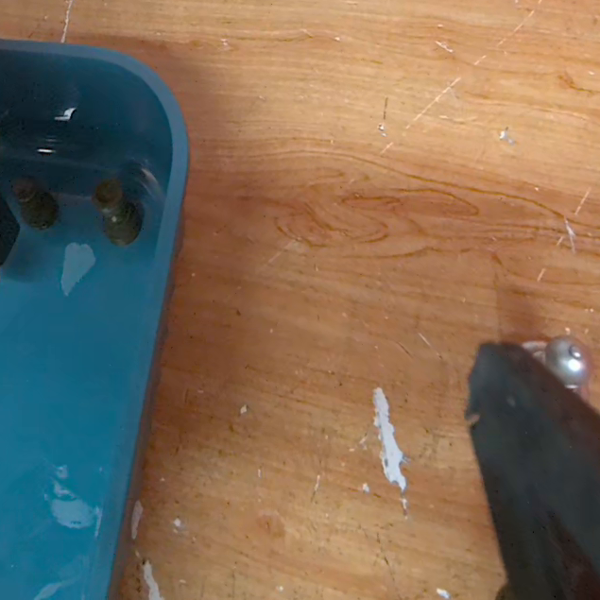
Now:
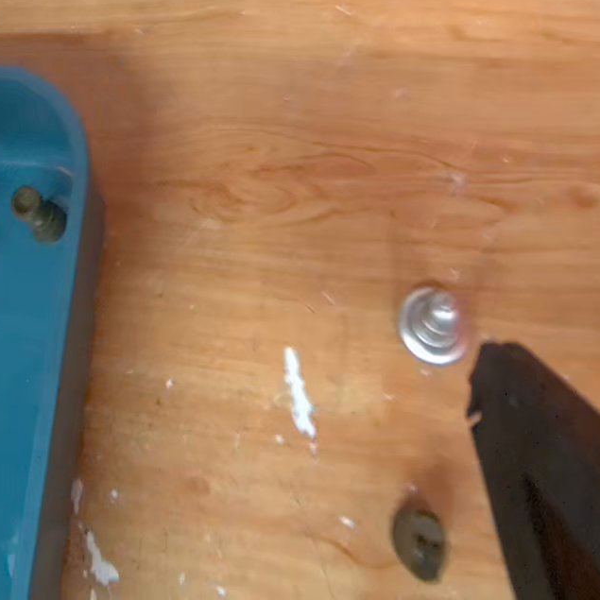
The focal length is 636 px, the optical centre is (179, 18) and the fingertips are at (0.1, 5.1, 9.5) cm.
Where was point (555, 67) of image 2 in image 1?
out of view
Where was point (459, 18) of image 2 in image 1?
[570, 67]
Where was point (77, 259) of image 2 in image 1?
[173, 245]
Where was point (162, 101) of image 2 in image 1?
[248, 116]
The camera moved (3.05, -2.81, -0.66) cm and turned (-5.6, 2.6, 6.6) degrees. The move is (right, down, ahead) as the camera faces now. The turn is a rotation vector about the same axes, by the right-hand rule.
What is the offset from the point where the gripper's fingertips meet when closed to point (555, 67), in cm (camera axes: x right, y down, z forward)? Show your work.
Match in image 1: out of view, so can't triangulate
Depth by eye ≈ 28.7 cm
Right of the camera = (x - centre x) · depth / focal length = (555 - 179) · 28.7 / 636 = 17.0 cm
Down from the camera = (y - centre y) · depth / focal length = (67 - 18) · 28.7 / 636 = 2.2 cm
From the fingertips = (right, down, depth) - fingertips = (17.0, 2.2, 28.7) - (0.1, 5.1, 9.5) = (16.9, -2.9, 19.2) cm
Would the fingertips close on that exact spot? no
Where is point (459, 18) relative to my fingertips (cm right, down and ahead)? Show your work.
Match in image 1: (570, 67)
Lens distortion: small
Corrected for the turn = (570, 67) rotated by (5.6, -2.6, -6.6) degrees = (531, -38)
Parallax in x = 531 - 459 = 72 px
Pixels from centre = 531 - 179 = 352 px
Depth = (focal length · move right - pixels from centre · move ahead) / parallax = (636 · 3.05 - 352 · (-0.66)) / 72 = (1939.8 - (-232.32)) / 72 = 2172.12 / 72 = 30.2 cm
Right of the camera = (x - centre x) · depth / focal length = (459 - 179) · 30.2 / 636 = 13.3 cm
Down from the camera = (y - centre y) · depth / focal length = (18 - 18) · 30.2 / 636 = 0.0 cm
From the fingertips = (right, down, depth) - fingertips = (13.3, 0.0, 30.2) - (0.1, 5.1, 9.5) = (13.2, -5.1, 20.7) cm
Would the fingertips close on that exact spot? no
